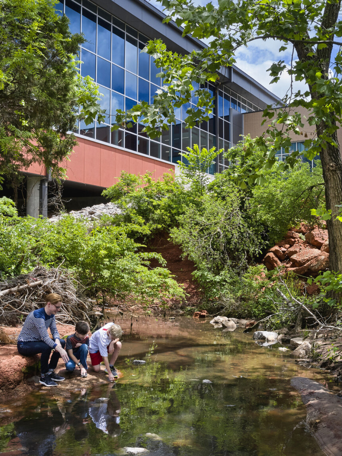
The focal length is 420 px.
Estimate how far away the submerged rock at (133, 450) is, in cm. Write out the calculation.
Edges: (119, 450), (148, 451)
Real span ~ 27.8 cm
Span in pixels = sqrt((148 - 119)**2 + (451 - 450)**2) = 29 px
Depth = focal length * real span / span in pixels = 420 * 27.8 / 29 = 402.6 cm
